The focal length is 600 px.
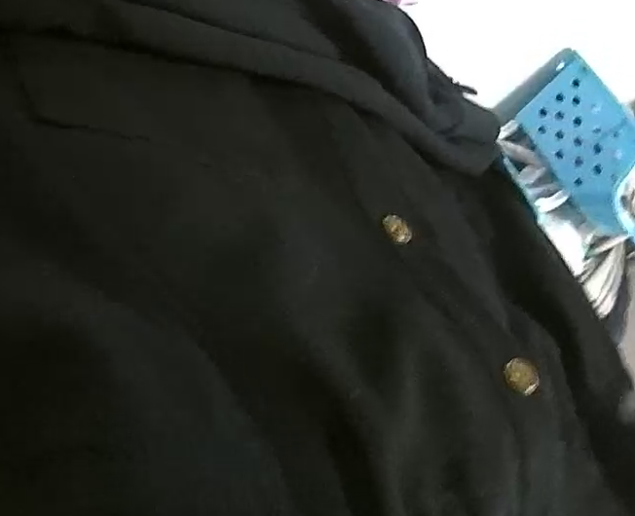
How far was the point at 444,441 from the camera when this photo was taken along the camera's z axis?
185mm

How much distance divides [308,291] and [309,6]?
0.509 ft

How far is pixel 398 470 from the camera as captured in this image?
16.2 cm

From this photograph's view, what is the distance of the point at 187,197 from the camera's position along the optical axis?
0.569ft

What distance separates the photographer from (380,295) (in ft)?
0.694

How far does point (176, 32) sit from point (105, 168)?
84mm

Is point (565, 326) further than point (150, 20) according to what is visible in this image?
Yes

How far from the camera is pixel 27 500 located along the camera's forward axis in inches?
3.52

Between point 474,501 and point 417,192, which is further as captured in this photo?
point 417,192

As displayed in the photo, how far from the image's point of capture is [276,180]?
216 mm

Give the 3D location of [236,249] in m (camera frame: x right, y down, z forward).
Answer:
(-0.023, -0.003, 0.174)

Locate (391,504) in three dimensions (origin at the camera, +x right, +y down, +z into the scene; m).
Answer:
(0.021, 0.066, 0.152)

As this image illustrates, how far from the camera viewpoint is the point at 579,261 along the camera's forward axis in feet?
3.439

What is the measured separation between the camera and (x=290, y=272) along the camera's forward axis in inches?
7.28

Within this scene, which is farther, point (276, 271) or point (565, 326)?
point (565, 326)

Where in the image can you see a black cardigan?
[162,339]

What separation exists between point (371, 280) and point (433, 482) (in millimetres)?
75

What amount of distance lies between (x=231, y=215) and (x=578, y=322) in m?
0.219

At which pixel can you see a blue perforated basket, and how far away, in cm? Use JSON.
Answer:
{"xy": [581, 144], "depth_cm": 85.3}
